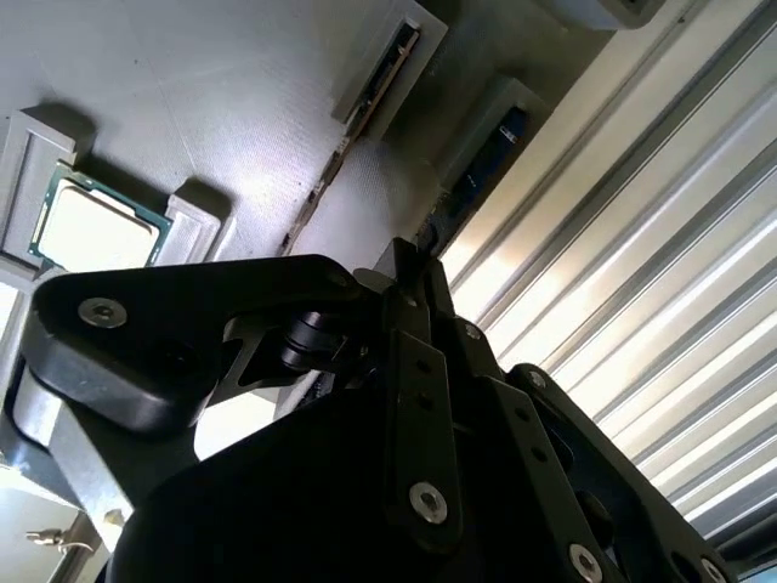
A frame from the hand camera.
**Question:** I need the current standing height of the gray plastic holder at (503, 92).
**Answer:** 2.4 centimeters

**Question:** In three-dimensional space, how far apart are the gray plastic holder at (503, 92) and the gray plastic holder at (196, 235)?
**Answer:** 10.6 centimeters

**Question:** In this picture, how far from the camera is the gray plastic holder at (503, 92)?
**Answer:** 13.0 centimeters

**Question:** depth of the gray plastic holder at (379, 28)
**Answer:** 12.6 centimeters

